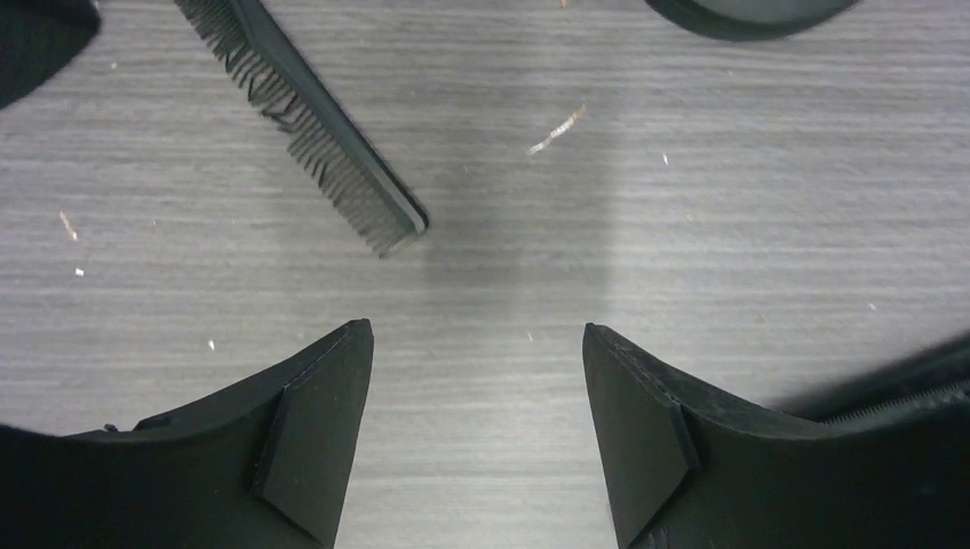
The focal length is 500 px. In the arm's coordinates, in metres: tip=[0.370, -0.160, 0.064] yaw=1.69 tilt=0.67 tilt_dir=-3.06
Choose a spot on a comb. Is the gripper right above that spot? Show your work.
Comb: at (309, 114)
Going straight down, the gripper lands at: (472, 297)
Offset right in the image ~ -0.058 m
Offset up in the image ~ 0.068 m
Image right, in the arm's axes = (cos(yaw), sin(yaw)) = (cos(1.69), sin(1.69)) = (-0.119, 0.993)
Image up, in the arm's axes = (-sin(yaw), cos(yaw)) = (-0.993, -0.119)
Move = offset right * image right + offset up * image up = -0.058 * (-0.119, 0.993) + 0.068 * (-0.993, -0.119) = (-0.061, -0.066) m
Goal = tip + move = (0.370, -0.160) + (-0.061, -0.066) = (0.309, -0.226) m
Length of the move = sqrt((-0.061)**2 + (-0.066)**2) = 0.090 m
Lined up (within 0.02 m)? 0.090 >= 0.02, so no
